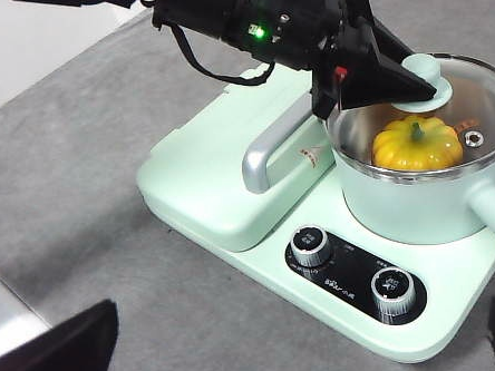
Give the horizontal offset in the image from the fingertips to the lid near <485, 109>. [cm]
right 15.4 cm
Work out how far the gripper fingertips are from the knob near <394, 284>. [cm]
roughly 28.3 cm
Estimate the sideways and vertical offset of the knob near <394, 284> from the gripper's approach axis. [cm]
right 7.2 cm, down 13.7 cm
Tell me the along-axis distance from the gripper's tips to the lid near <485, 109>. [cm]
roughly 31.7 cm
